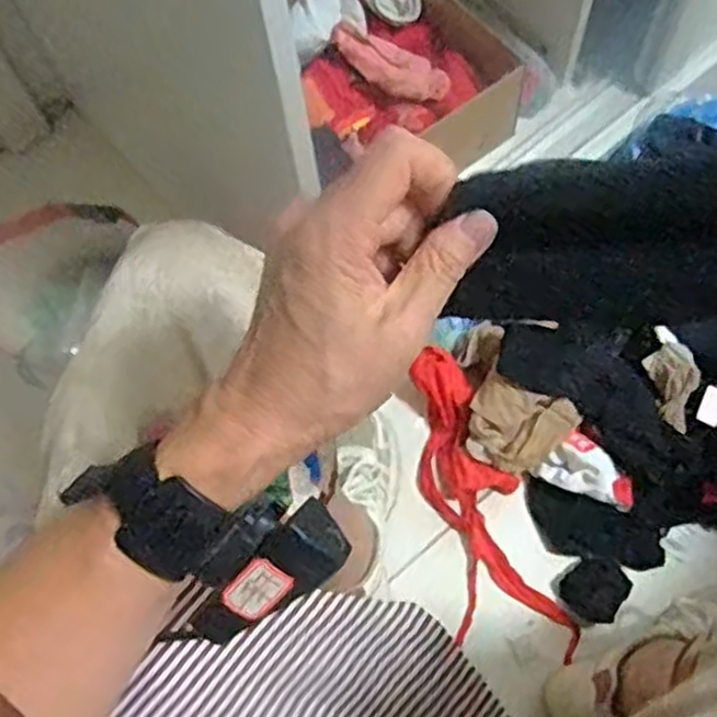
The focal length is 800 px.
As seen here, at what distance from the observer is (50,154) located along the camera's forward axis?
119.0 cm

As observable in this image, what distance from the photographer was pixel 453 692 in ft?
1.42

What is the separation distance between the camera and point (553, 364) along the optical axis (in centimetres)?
87.2

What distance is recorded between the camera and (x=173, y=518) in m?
0.30

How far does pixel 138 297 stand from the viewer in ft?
1.50

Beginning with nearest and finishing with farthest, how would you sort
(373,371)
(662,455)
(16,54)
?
(373,371) → (662,455) → (16,54)

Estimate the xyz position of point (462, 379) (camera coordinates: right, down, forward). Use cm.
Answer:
(11.5, 2.4, 89.3)

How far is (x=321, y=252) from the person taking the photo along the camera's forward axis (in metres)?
0.28

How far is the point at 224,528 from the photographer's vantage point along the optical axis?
31.3 cm

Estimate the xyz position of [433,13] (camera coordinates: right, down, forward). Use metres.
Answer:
(0.088, -0.403, 0.964)

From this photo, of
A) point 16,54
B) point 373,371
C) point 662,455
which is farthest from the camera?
point 16,54

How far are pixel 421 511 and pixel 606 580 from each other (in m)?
0.21

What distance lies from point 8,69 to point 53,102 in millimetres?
71

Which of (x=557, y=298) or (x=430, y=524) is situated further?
(x=430, y=524)

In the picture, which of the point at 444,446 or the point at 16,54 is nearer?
the point at 444,446

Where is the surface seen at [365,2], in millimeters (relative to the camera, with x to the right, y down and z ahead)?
(9, -406, 943)

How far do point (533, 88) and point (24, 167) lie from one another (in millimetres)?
723

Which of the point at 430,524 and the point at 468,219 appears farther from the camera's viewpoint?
the point at 430,524

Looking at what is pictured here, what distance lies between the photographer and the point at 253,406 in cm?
30.1

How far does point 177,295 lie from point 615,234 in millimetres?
260

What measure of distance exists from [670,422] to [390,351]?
0.65 m

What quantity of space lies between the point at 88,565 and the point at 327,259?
143 millimetres

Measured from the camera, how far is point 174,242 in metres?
0.48
